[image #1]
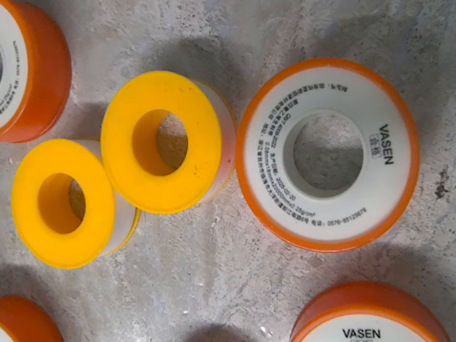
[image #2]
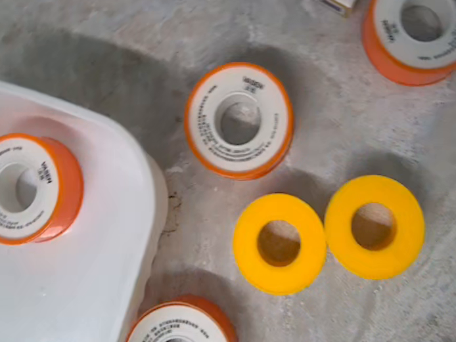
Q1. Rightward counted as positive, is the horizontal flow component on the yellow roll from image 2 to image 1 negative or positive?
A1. negative

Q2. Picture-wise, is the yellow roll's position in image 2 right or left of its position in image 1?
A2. right

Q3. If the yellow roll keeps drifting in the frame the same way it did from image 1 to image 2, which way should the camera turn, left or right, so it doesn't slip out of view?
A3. right

